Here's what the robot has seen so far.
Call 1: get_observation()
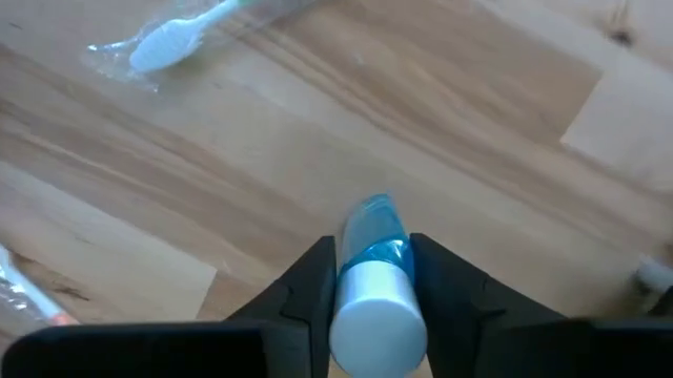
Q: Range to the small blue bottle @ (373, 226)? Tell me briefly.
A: Close to 11.6 cm.
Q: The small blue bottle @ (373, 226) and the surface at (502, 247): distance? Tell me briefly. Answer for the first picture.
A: About 8.3 cm, straight-line.
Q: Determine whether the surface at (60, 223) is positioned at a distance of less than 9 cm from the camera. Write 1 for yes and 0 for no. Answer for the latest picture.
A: 0
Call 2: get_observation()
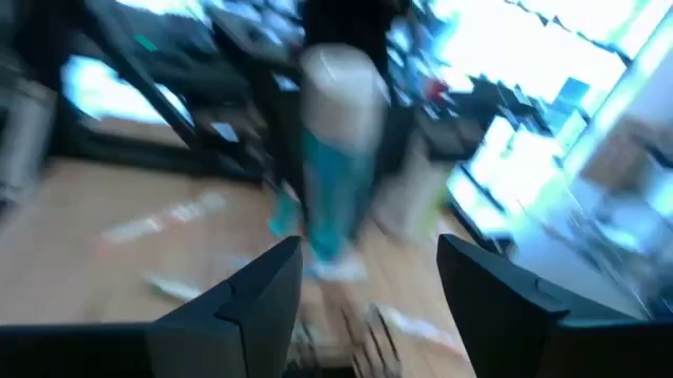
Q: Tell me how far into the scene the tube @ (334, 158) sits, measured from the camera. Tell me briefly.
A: Around 11.7 cm.
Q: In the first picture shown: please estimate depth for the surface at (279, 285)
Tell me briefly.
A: The surface at (279, 285) sits about 7.1 cm away.
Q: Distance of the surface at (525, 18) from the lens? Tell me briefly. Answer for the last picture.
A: I'd say 344.5 cm.
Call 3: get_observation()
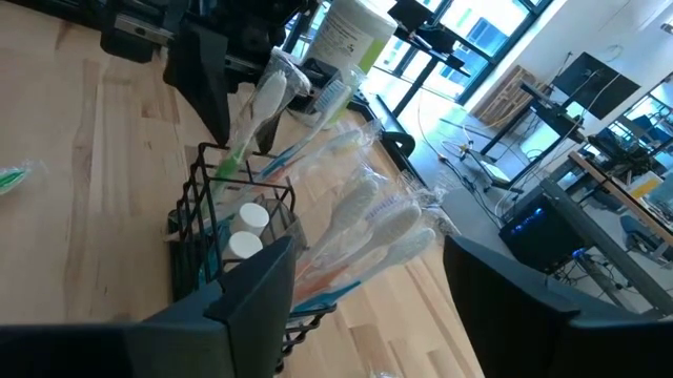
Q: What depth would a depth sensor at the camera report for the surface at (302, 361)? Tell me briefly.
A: 29.2 cm, roughly.
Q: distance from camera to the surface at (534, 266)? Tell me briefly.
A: It's 263.5 cm away.
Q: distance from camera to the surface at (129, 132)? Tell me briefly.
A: Depth: 37.2 cm.
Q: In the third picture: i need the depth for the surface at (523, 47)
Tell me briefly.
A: 434.7 cm from the camera.
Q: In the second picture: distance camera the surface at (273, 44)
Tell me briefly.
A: Depth: 93.4 cm.
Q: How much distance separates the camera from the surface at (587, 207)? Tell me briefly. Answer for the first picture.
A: Close to 15.8 cm.
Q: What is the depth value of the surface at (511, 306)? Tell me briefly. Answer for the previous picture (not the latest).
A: The depth is 6.8 cm.
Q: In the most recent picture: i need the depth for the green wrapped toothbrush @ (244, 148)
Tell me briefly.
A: The depth is 23.2 cm.
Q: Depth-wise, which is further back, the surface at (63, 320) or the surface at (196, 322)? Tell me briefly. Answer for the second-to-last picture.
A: Farther: the surface at (63, 320)
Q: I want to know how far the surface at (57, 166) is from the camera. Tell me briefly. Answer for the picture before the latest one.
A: Somewhere near 47.5 cm.
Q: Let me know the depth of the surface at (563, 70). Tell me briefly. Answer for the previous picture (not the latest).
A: 372.5 cm.
